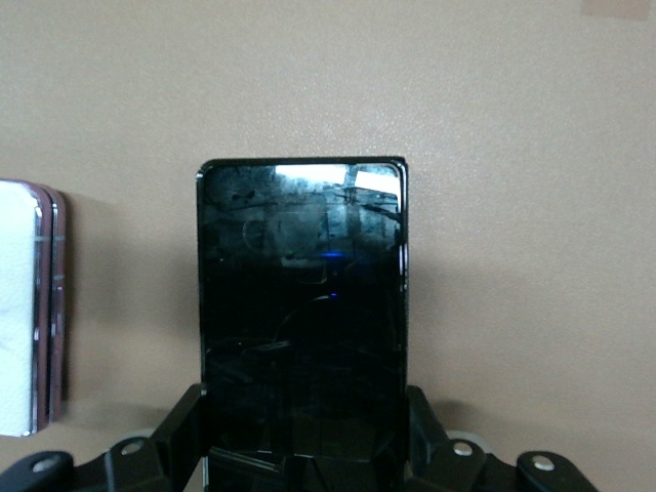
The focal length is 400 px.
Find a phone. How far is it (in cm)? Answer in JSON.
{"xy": [303, 236], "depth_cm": 13.0}
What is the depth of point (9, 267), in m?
0.127
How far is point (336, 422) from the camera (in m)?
0.134
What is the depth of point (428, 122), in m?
0.139
